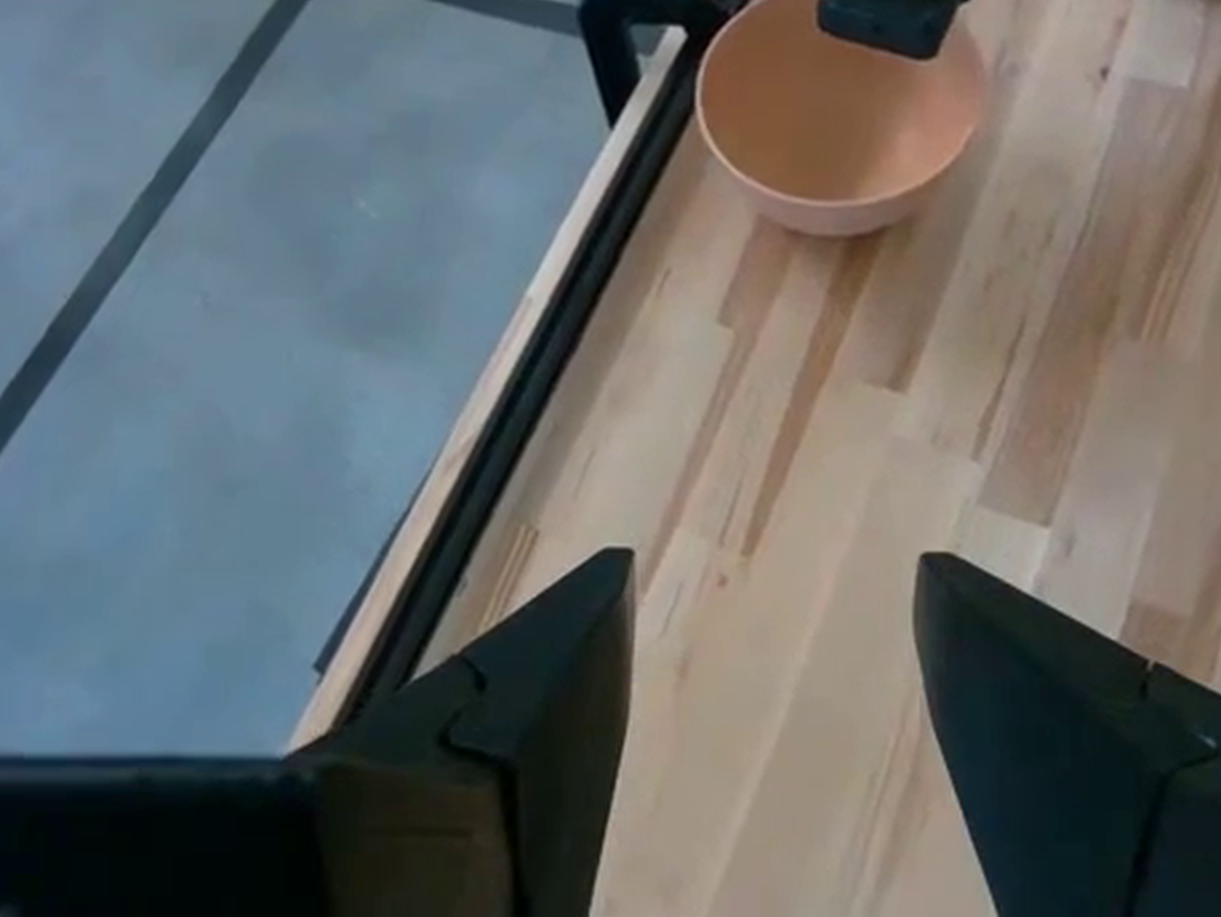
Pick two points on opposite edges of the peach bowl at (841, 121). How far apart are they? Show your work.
Actual size ≈ 14.8 cm
Edge pixels: (699, 71), (961, 155)
Size in pixels = √((961 − 699)² + (155 − 71)²) = 275 px
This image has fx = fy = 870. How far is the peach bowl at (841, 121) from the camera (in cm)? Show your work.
Distance from the camera = focal length × actual size / size in pixels = 870 × 14.8 / 275 = 46.8 cm
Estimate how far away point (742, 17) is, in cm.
46.4
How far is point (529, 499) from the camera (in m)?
0.471
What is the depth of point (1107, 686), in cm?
7.1
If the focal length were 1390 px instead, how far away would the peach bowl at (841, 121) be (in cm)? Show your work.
Distance from the camera = focal length × actual size / size in pixels = 1390 × 14.8 / 275 = 74.8 cm
